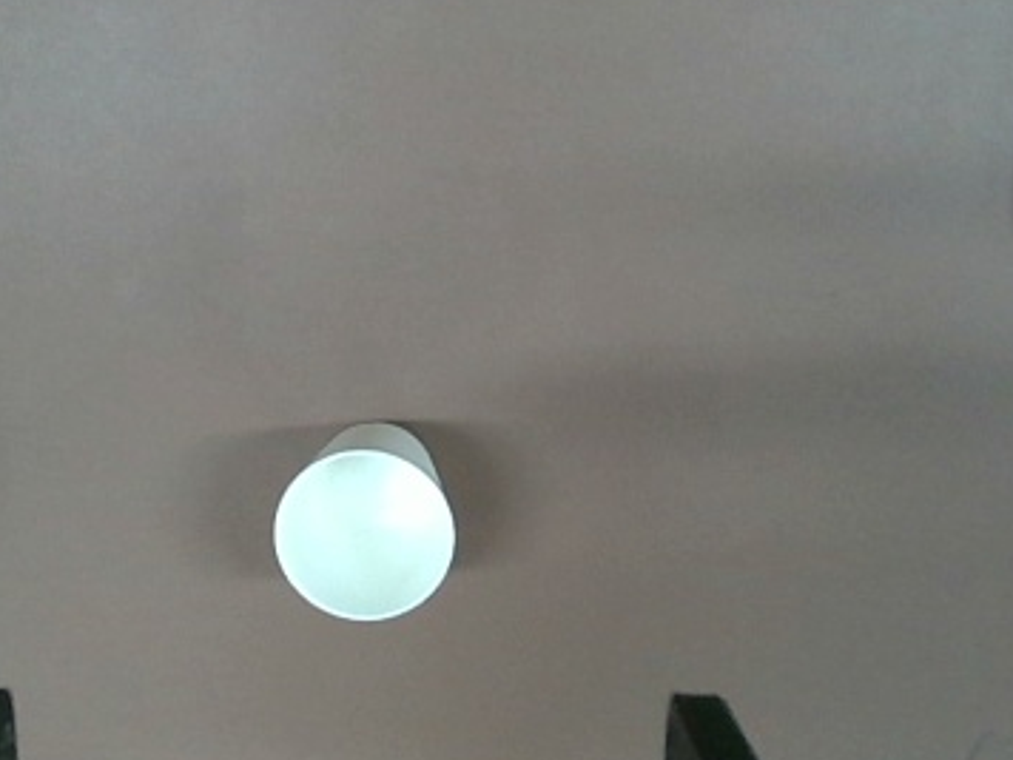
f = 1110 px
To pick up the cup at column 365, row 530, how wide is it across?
80 mm

